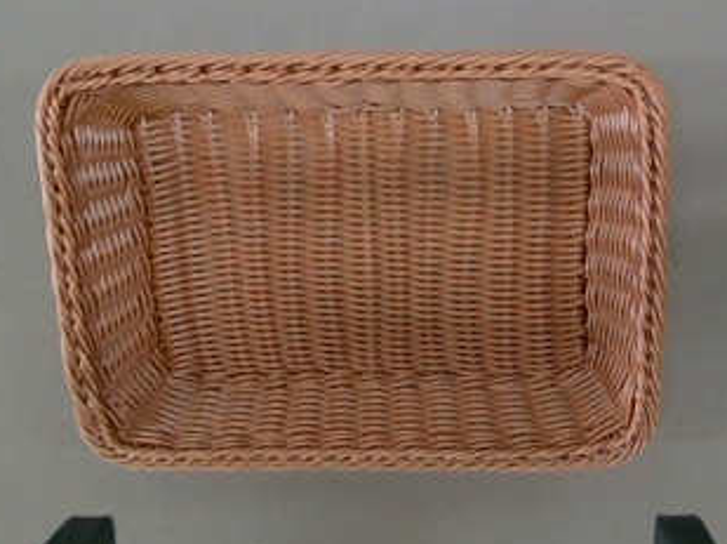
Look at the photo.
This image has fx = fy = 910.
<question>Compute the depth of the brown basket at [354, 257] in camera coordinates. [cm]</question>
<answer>56.7 cm</answer>
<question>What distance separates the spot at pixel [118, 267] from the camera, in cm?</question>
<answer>56.3 cm</answer>
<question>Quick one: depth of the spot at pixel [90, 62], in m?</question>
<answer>0.495 m</answer>
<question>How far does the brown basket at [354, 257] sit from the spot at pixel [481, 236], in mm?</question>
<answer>79 mm</answer>
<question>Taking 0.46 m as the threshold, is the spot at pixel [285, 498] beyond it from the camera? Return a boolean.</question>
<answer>True</answer>
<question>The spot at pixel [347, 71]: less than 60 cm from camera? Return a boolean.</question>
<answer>True</answer>
